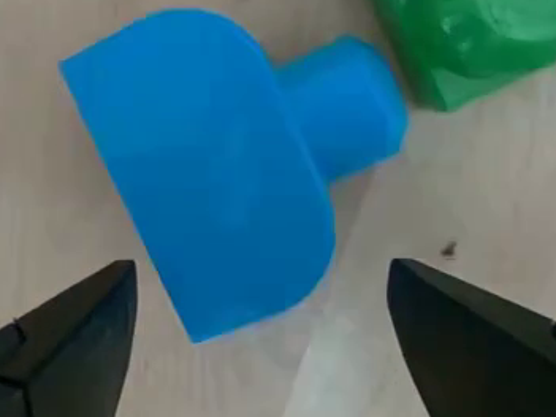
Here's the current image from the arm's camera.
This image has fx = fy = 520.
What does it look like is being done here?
The gripper seems to be getting into position to pick up the blue object.

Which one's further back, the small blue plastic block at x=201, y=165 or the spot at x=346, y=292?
That would be the spot at x=346, y=292.

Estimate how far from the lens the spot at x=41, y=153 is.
Depth: 130 millimeters.

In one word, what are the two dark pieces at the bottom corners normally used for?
Gripping

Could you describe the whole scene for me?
A smooth blue object with one straight side, rounded corners and a stubby knob lies on a pale, wood-like surface. Part of a shiny green object shows at the top right, and two dark gripper fingers come in from the bottom corners. There is also a small dark speck on the surface at the right.

